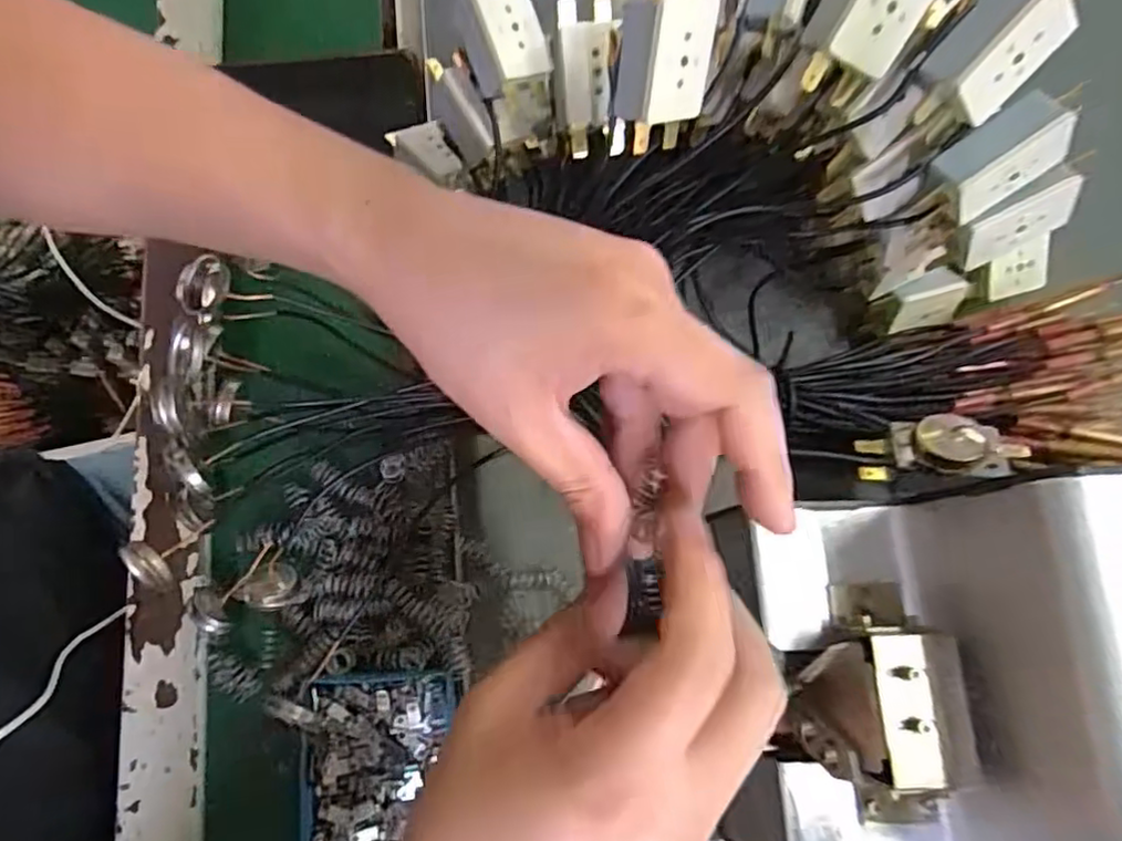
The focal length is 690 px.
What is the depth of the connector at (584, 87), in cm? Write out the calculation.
Edges: (593, 2), (586, 154)
Physical span: about 6.2 cm
Span in the image = sqrt((593 - 586)^2 + (154 - 2)^2) = 152 px
Depth = focal length * physical span / span in the image = 690 * 6.2 / 152 = 28.1 cm
